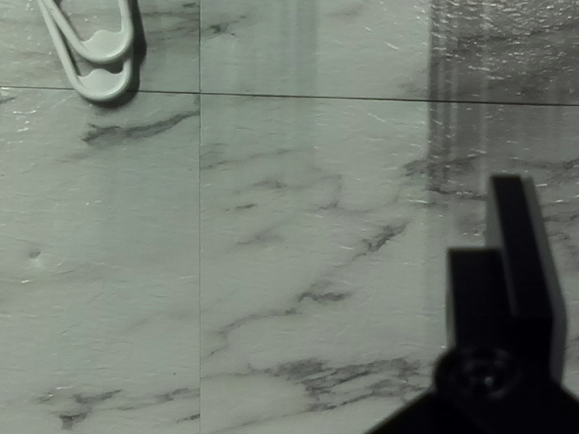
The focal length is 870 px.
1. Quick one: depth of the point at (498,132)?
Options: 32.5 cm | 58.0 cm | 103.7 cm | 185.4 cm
58.0 cm
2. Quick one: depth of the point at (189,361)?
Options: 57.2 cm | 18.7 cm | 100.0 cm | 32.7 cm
57.2 cm
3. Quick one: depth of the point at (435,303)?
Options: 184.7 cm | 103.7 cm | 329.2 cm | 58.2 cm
58.2 cm
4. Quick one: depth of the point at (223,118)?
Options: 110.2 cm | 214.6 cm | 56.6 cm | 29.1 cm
56.6 cm
